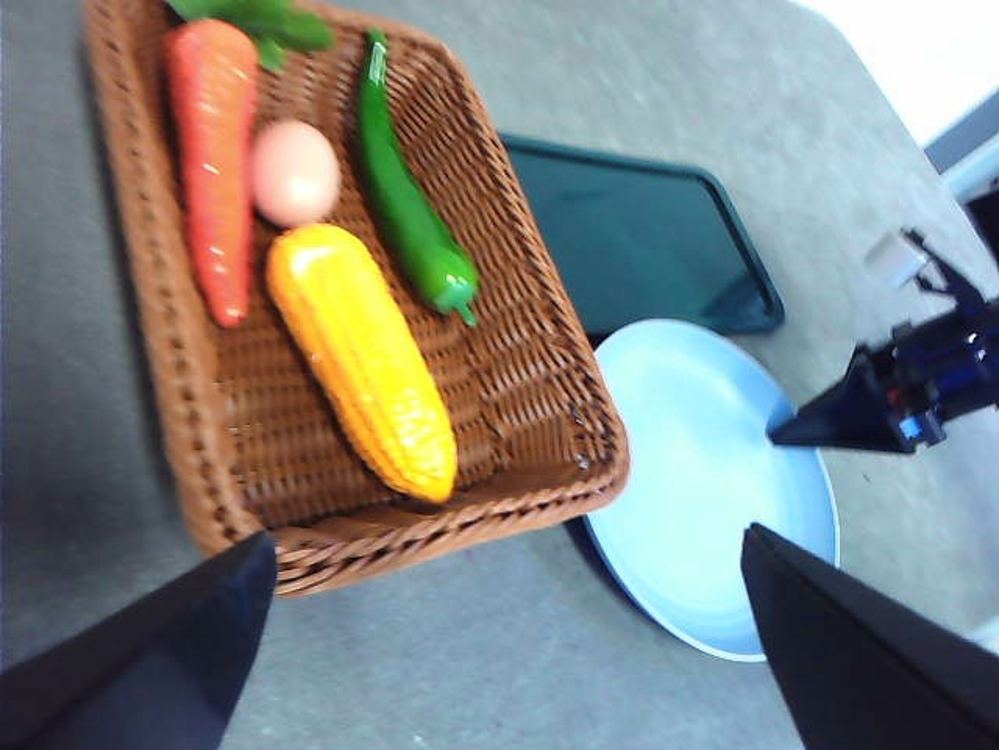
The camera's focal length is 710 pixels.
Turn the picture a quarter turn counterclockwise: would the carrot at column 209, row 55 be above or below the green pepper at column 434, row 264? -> below
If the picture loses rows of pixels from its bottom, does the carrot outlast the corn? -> yes
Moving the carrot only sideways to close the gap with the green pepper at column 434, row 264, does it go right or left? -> right
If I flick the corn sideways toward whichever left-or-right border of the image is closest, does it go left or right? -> left
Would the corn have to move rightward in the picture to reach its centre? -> yes
